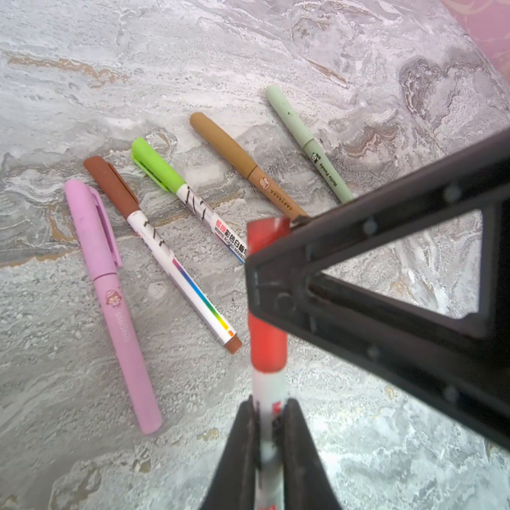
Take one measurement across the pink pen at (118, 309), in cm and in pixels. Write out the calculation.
Actual span ≈ 13.6 cm
Edge pixels: (78, 181), (156, 429)
Span in the image = √((156 - 78)² + (429 - 181)²) = 260 px
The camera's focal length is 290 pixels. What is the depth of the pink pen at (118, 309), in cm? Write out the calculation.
Depth = focal length · actual span / span in the image = 290 · 13.6 / 260 = 15.2 cm
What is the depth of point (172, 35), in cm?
24.3
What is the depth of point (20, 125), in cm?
17.8
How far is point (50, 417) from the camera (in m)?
0.139
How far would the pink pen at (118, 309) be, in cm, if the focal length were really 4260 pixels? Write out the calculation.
Depth = focal length · actual span / span in the image = 4260 · 13.6 / 260 = 222.8 cm
